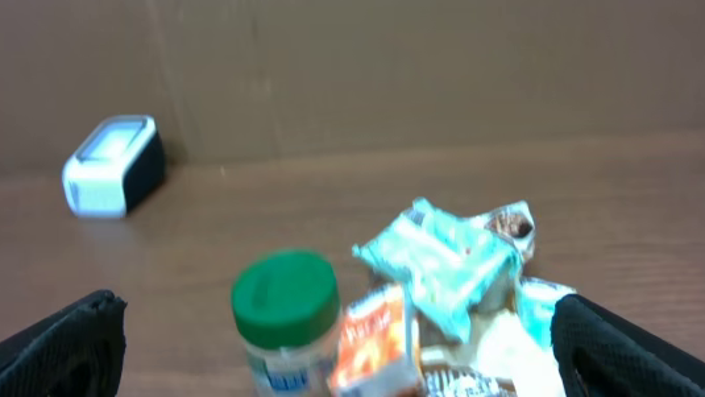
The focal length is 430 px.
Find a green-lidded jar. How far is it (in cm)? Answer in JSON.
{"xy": [286, 297], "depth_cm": 25.1}
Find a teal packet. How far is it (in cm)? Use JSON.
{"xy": [432, 252], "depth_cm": 30.4}
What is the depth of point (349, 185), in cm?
54.0
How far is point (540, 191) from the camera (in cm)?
47.6
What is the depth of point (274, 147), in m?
0.643
